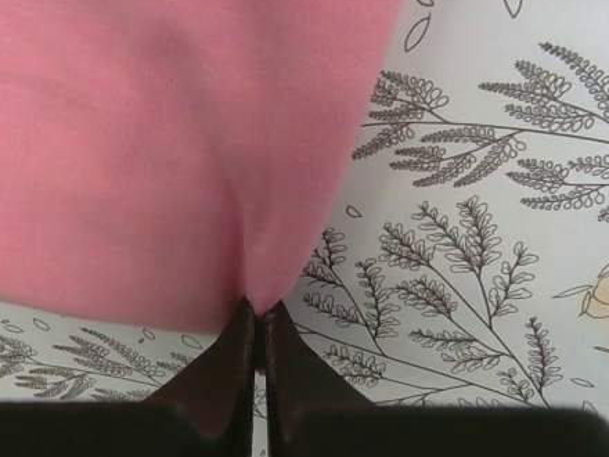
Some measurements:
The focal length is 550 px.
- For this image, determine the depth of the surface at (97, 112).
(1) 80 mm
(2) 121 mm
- 2
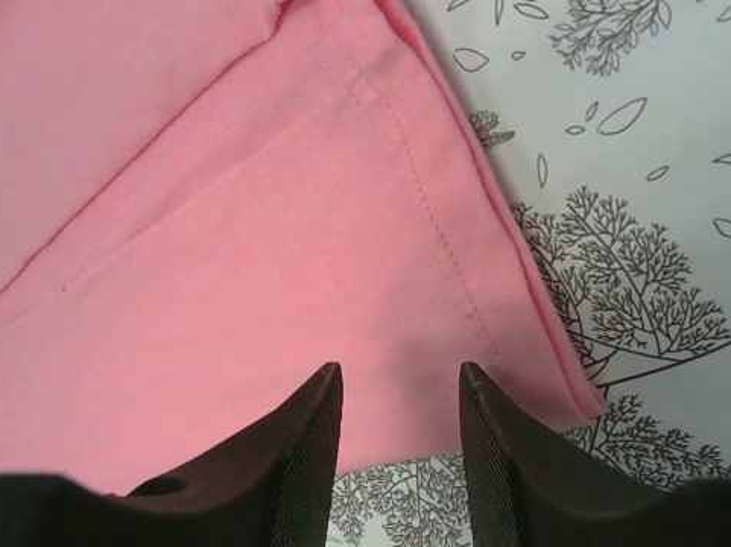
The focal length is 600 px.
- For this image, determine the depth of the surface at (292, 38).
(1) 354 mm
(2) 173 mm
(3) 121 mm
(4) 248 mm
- 2
